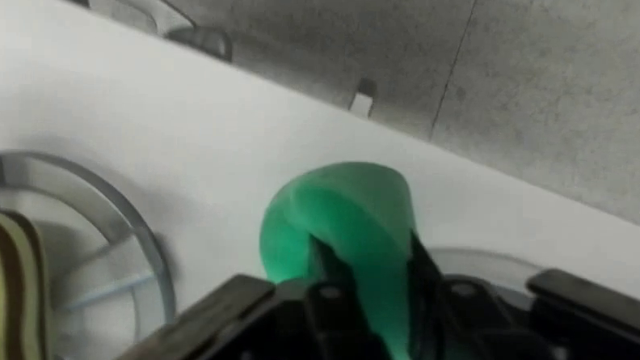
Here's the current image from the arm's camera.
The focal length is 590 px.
what is distance of the green plushy at column 365, row 200 to the camera
Answer in cm.

Its depth is about 16.0 cm.

What's the distance between the green plushy at column 365, row 200 and the spot at pixel column 43, row 202, in cm?

Roughly 13.9 cm.

checking depth order, the spot at pixel column 630, row 114 or the spot at pixel column 213, row 227 nearer the camera?

The spot at pixel column 213, row 227.

Is the spot at pixel column 58, row 341 nearer the camera than the spot at pixel column 578, row 74 is?

yes

